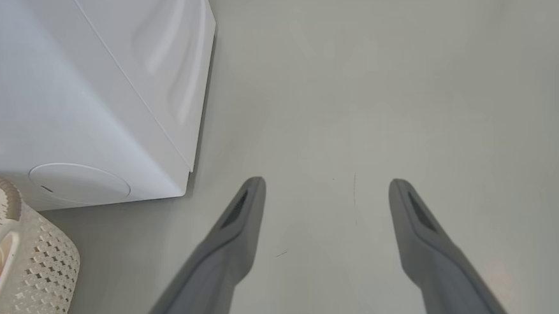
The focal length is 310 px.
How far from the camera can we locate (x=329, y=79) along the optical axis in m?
0.534

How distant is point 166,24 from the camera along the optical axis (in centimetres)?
41.4

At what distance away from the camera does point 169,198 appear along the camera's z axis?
0.456 m

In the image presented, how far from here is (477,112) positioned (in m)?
0.445

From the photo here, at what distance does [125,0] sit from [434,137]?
421mm

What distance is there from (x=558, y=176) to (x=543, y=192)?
3.7cm

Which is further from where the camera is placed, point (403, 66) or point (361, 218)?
point (403, 66)

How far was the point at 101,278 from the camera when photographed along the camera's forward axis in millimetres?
411

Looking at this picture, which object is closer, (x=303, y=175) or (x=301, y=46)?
(x=303, y=175)

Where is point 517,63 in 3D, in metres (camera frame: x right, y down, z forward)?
(0.417, -0.163, 0.485)

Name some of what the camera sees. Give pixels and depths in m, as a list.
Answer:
- grey floor (451, 65): 0.507 m

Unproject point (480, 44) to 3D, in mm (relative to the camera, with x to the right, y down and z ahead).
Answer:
(374, -209, 523)

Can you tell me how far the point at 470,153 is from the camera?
16.16 inches

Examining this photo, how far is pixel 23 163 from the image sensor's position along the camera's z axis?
0.356 meters

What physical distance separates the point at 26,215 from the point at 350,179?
1.185 feet

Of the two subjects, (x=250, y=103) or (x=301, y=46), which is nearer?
(x=250, y=103)

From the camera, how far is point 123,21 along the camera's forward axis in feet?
1.043

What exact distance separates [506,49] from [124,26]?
0.600 m
